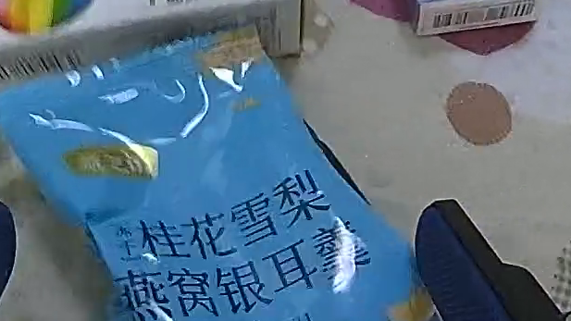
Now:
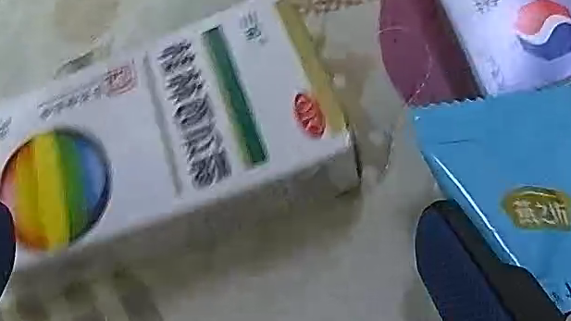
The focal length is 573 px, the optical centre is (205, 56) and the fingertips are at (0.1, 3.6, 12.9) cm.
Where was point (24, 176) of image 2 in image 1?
out of view
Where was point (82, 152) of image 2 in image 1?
out of view
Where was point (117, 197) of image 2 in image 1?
[98, 1]
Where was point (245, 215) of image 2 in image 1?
[202, 43]
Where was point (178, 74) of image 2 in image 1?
out of view
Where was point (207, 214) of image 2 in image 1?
[171, 28]
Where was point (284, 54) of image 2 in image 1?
out of view
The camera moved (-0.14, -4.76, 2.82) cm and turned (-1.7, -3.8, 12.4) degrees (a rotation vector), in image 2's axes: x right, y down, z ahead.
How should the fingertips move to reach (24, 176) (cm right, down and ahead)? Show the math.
In image 1: out of view, so can't triangulate
Estimated depth ≈ 14.1 cm
Right of the camera ≈ -4.7 cm
Down from the camera ≈ 3.1 cm
Offset = (right, down, depth) - fingertips = (-4.7, 3.1, 14.1) - (0.1, 3.6, 12.9) = (-4.8, -0.5, 1.2) cm
Between the fingers? maybe
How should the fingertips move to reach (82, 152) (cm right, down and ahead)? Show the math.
In image 1: out of view, so can't triangulate
Estimated depth ≈ 14.0 cm
Right of the camera = (x - centre x) × depth / focal length = (82 - 205) × 14.0 / 573 = -3.0 cm
Down from the camera = (y - centre y) × depth / focal length = (152 - 56) × 14.0 / 573 = 2.3 cm
Offset = (right, down, depth) - fingertips = (-3.0, 2.3, 14.0) - (0.1, 3.6, 12.9) = (-3.1, -1.3, 1.1) cm
Between the fingers? maybe
